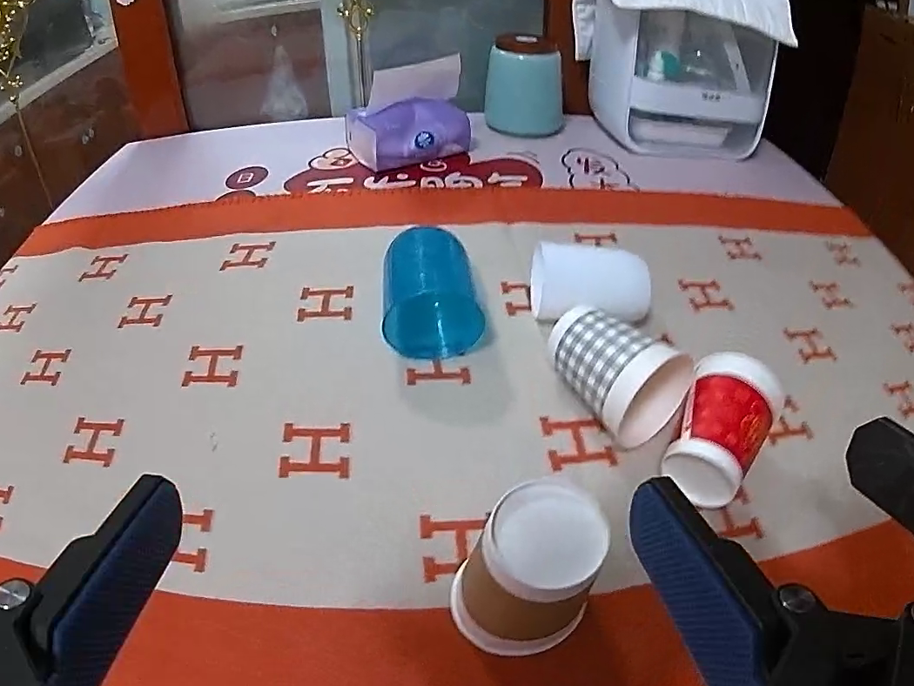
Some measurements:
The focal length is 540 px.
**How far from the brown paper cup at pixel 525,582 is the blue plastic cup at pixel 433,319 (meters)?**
They're about 0.232 m apart.

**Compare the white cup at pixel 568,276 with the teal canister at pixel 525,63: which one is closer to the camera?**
The white cup is in front.

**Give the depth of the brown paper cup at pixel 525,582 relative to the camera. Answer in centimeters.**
About 19.1 cm from the camera.

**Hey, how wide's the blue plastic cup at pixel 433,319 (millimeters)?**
Around 65 mm across.

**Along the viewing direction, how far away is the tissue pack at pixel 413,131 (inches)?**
24.3 in or so.

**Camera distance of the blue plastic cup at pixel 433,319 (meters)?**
Depth: 0.394 m.

